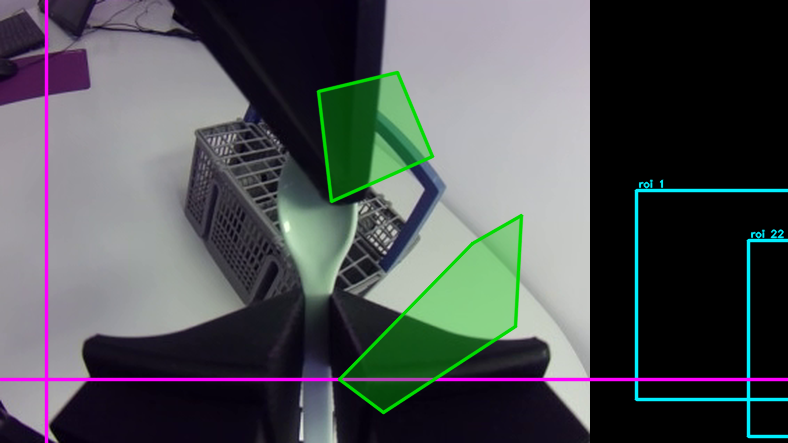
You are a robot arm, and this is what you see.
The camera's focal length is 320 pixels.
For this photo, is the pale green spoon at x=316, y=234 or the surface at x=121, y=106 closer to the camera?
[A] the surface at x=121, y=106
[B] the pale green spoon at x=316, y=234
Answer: B
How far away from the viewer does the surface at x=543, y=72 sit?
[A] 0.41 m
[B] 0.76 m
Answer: A
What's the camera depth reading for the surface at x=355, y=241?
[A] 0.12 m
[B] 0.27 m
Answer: B
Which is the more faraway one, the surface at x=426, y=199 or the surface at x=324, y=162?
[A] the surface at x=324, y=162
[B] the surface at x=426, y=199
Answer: B
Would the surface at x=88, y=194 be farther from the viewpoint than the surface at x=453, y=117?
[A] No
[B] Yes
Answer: A
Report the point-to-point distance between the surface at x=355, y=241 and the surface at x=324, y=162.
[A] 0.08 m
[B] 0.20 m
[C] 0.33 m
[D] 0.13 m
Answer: B
